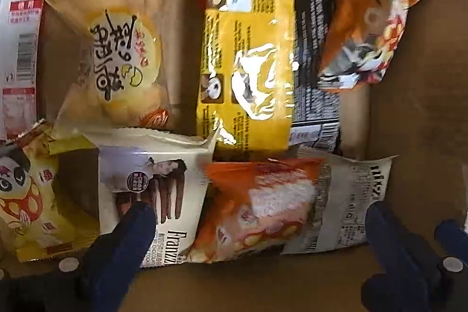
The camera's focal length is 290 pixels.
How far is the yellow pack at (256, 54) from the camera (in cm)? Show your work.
Actual span ≈ 5.1 cm
Endpoints: (202, 58), (292, 52)
Span in the image = √((292 − 202)² + (58 − 52)²) = 90 px
Distance from the camera = focal length × actual span / span in the image = 290 × 5.1 / 90 = 16.4 cm
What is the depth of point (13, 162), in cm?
12.5
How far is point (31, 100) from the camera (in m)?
0.141
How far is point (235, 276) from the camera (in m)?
0.167
